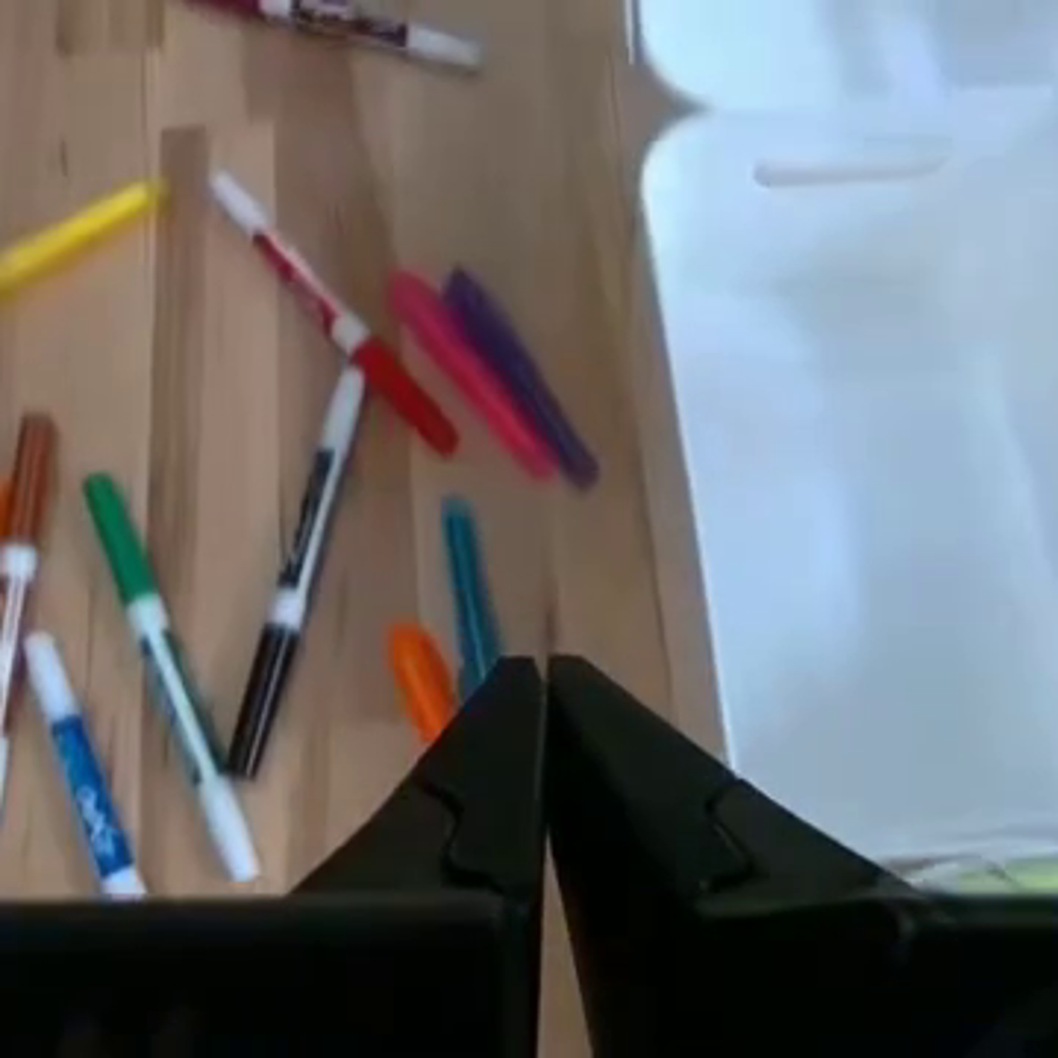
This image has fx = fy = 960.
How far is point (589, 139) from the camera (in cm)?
35.5
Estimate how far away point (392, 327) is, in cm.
33.2
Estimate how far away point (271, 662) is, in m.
0.289
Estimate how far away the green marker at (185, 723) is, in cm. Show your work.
Real size ≈ 13.6 cm
Edges: (93, 474), (244, 879)
Size in the image = √((244 − 93)² + (879 − 474)²) = 432 px
Depth = focal length × real size / size in the image = 960 × 13.6 / 432 = 30.2 cm
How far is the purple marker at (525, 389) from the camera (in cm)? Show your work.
Real size ≈ 8.9 cm
Edges: (453, 274), (586, 486)
Size in the image = √((586 − 453)² + (486 − 274)²) = 250 px
Depth = focal length × real size / size in the image = 960 × 8.9 / 250 = 34.2 cm
